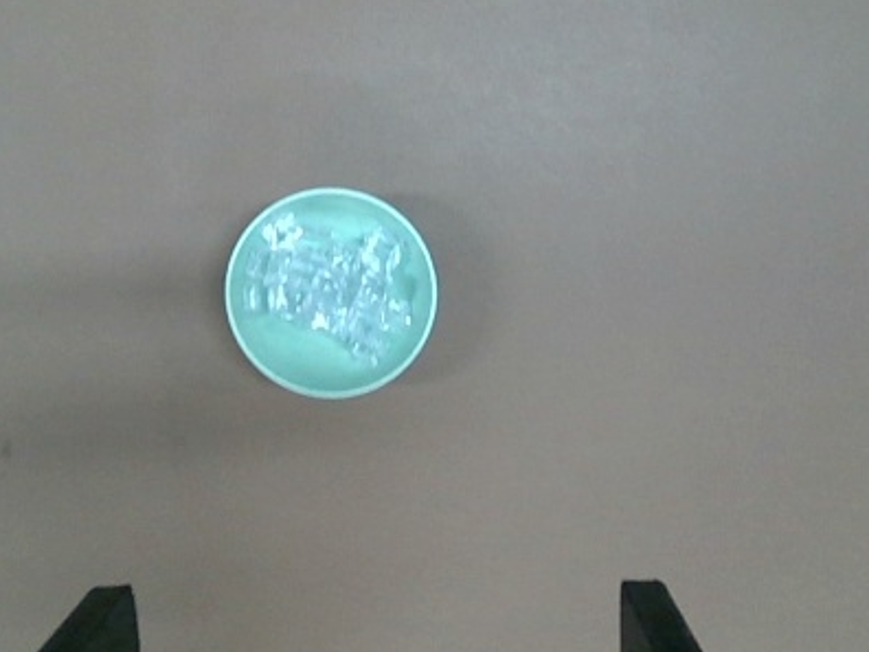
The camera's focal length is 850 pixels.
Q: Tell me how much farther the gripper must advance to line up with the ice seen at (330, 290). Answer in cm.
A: 41.0 centimetres.
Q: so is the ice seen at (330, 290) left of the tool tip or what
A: yes
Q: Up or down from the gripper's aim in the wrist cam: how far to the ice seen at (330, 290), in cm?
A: A correction of 1.3 centimetres up.
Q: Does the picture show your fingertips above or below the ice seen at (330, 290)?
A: The fingertips appear below the ice seen at (330, 290) in the picture.
